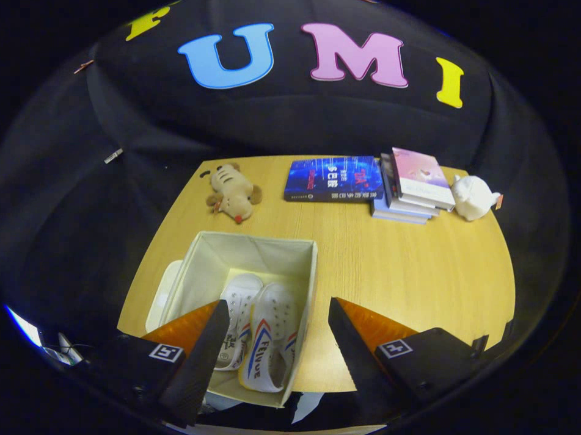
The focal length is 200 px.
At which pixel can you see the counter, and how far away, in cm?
(409, 273), 37.9 cm

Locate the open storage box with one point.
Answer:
(305, 303)

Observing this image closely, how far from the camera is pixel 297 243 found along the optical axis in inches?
10.83

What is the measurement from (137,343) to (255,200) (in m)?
0.542

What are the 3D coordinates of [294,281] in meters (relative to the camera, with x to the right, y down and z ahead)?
(0.010, 0.150, 0.391)

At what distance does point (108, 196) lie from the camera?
2.086 ft

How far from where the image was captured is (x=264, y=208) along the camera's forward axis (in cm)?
57.3

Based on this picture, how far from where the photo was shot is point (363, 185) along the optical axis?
0.497m

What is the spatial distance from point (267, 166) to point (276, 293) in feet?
1.778

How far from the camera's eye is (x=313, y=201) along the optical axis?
56.8 cm

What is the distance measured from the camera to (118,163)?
2.209 ft

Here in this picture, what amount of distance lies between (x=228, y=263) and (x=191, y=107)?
27.72 inches

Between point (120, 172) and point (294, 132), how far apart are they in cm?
85.0

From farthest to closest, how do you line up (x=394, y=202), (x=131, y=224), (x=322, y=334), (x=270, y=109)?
(x=131, y=224) → (x=270, y=109) → (x=394, y=202) → (x=322, y=334)

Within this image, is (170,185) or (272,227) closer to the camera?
(272,227)

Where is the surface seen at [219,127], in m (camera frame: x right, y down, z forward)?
(-0.283, -0.422, 0.702)

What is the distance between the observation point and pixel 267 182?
665 millimetres

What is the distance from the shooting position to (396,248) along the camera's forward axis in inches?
16.93

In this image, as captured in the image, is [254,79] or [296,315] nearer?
[296,315]
